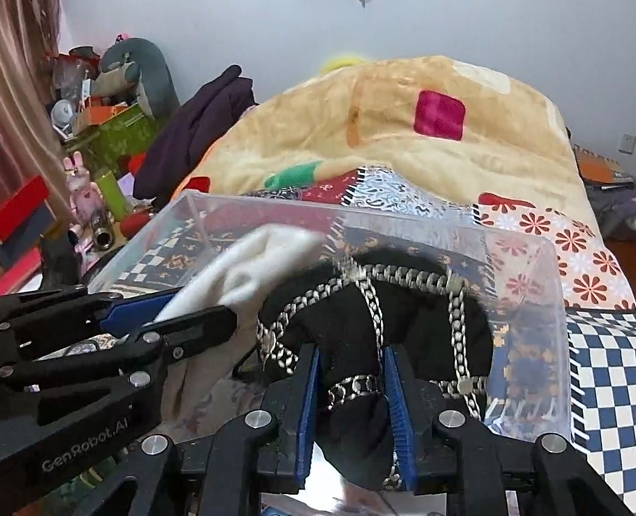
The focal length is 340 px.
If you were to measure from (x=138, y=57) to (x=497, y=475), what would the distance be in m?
1.87

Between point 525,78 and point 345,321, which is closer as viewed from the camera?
point 345,321

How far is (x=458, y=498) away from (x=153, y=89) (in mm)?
1801

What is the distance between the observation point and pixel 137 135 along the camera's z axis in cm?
138.9

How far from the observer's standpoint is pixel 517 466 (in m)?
0.06

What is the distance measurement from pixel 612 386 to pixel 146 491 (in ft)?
0.81

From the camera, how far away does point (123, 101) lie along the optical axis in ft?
4.63

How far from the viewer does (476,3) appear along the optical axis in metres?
0.89

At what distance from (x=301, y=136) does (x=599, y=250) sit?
511 millimetres

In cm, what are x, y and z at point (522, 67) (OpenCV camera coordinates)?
(77.7, -76.8, 99.6)

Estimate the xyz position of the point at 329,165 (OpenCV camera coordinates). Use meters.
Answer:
(0.014, -0.127, 0.454)

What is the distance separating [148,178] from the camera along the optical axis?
29.03 inches

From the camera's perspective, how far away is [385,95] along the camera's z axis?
1.749 ft

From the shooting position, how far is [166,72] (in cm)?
139.5

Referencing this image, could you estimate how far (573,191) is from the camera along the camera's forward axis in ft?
1.35

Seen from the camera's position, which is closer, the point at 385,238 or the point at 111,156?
the point at 385,238

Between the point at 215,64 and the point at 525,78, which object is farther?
the point at 215,64
